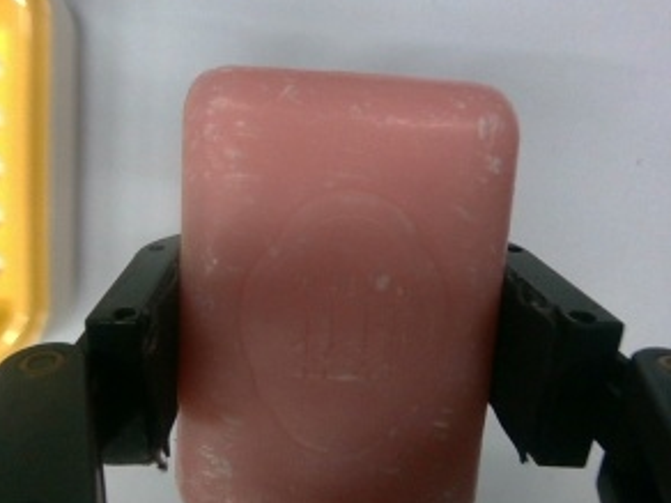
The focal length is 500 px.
How much distance separates the camera from the white sheet at (639, 113), in m? Leave out the unit.
0.190
What's the range from the camera to the pink soap bar at (343, 295), in m? Leave out the unit.
0.068
At what distance from the camera does point (591, 499) appear, in m? Leave out the unit.
0.201
